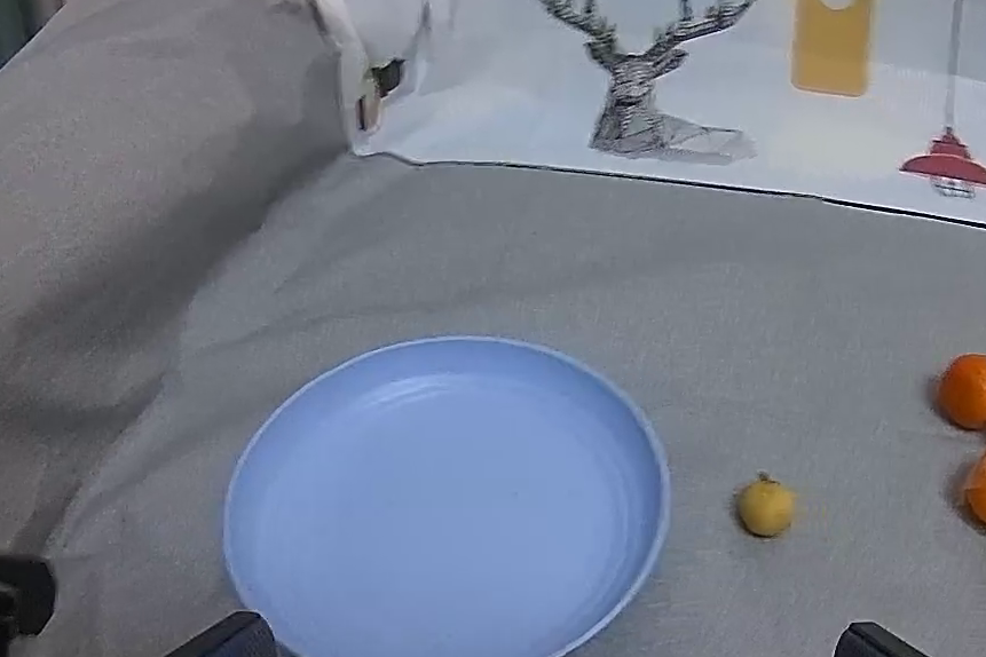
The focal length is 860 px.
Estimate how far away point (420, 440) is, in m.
0.417
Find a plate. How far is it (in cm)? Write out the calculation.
Position in the image: (448, 512)
Edge pixels: (225, 514), (668, 514)
Size in the image = 668 - 225 = 443 px
Physical size ~ 19.8 cm
Distance = focal length * physical size / size in the image = 860 * 19.8 / 443 = 38.4 cm
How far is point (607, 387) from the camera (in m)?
0.410
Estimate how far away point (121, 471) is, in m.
0.408
